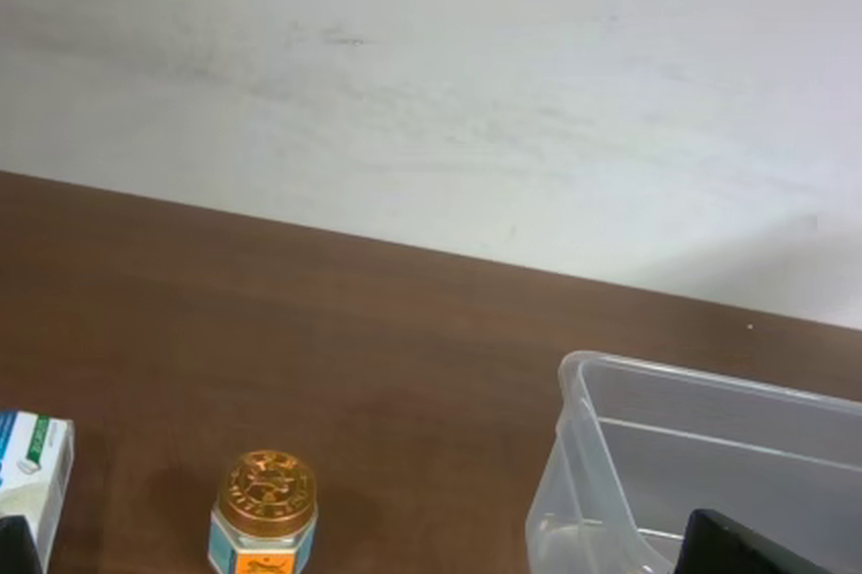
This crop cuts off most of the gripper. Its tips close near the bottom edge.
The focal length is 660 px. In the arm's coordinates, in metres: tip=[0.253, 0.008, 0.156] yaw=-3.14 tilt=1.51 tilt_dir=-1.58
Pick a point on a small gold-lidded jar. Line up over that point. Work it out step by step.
Small gold-lidded jar: at (266, 506)
Spot straight below the gripper: below the picture
Gap right in the picture ~ -0.017 m
Gap up in the picture ~ 0.119 m
Picture right, in the arm's axes = (cos(yaw), sin(yaw)) = (cos(-3.14), sin(-3.14)) = (-1.000, -0.002)
Picture up, in the arm's axes = (-sin(yaw), cos(yaw)) = (0.002, -1.000)
Move = gap right * picture right + gap up * picture up = -0.017 * (-1.000, -0.002) + 0.119 * (0.002, -1.000) = (0.017, -0.119) m
Goal = tip + move = (0.253, 0.008) + (0.017, -0.119) = (0.270, -0.111) m
Distance to move = sqrt(0.017**2 + (-0.119)**2) = 0.120 m
Already lined up (within 0.02 m)? 0.120 >= 0.02, so no
